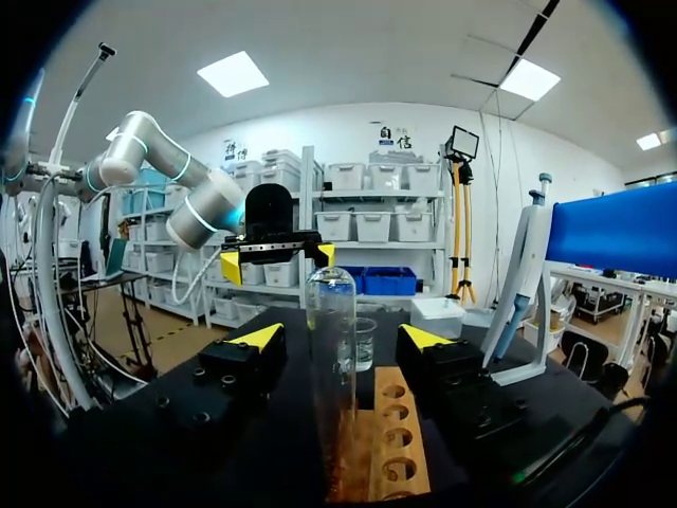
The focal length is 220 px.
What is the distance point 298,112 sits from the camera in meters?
2.38

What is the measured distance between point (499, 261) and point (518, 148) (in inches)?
60.09

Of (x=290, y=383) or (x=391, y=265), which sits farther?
(x=391, y=265)

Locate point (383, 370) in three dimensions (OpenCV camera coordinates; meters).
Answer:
(0.043, 0.131, 0.208)

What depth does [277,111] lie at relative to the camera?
242.1 centimetres

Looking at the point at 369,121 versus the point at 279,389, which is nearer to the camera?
the point at 279,389

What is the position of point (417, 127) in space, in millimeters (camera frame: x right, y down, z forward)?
(850, -1367, 2195)

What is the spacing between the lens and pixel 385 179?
5.833 feet

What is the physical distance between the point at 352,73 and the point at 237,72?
1.15 m

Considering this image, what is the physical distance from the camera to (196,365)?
0.30m

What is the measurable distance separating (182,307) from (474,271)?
3.50 meters

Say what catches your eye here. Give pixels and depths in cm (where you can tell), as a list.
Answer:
- glass beaker (362, 343)
- clear test tube (330, 370)
- pipette (526, 287): 17.7 cm

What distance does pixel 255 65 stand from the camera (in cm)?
144.6

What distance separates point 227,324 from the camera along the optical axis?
2006 millimetres

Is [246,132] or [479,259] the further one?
[246,132]

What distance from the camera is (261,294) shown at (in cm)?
229.3

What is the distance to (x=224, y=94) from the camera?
1817 mm

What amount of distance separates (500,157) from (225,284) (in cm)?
338.7
